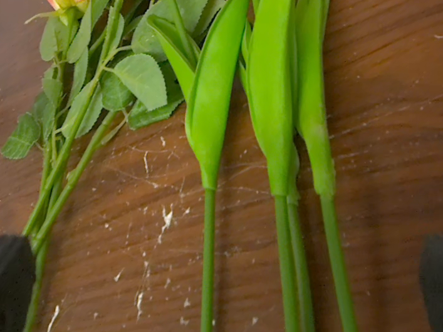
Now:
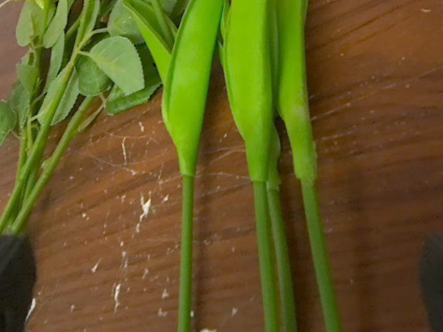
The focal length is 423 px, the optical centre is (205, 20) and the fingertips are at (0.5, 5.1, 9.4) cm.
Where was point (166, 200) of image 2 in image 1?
[188, 213]
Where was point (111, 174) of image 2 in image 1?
[133, 186]
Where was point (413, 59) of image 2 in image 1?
[427, 82]
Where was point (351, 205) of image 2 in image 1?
[367, 220]
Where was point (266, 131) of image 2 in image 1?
[286, 148]
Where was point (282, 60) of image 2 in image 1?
[301, 81]
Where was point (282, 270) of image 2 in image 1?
[301, 281]
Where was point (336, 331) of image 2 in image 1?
out of view
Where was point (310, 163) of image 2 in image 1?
[329, 179]
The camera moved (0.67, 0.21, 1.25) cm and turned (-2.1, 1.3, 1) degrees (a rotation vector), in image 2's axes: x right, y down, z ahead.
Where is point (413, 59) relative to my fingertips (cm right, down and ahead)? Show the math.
Same point in image 1: (427, 82)
Lens distortion: small
Without the rotation = (427, 82) rotated by (2.1, -1.3, -1) degrees = (415, 62)
Disparity in y = 62 - 59 = 3 px, too small to triangulate
Estimated depth: about 16.9 cm
Right of the camera: about 8.3 cm
Down from the camera: about 1.4 cm
From the fingertips = (right, down, depth) - fingertips = (8.3, 1.4, 16.9) - (0.5, 5.1, 9.4) = (7.8, -3.7, 7.5) cm
Between the fingers? no
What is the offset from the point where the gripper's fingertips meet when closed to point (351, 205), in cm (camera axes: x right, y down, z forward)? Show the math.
Same point in image 1: (367, 220)
Lens distortion: small
Without the rotation = (367, 220) rotated by (2.1, -1.3, -1) degrees = (357, 197)
Disparity in y = 197 - 205 = -8 px, too small to triangulate
Estimated depth: about 15.7 cm
Right of the camera: about 5.4 cm
Down from the camera: about 6.4 cm
From the fingertips = (right, down, depth) - fingertips = (5.4, 6.4, 15.7) - (0.5, 5.1, 9.4) = (4.9, 1.3, 6.3) cm
Between the fingers? no
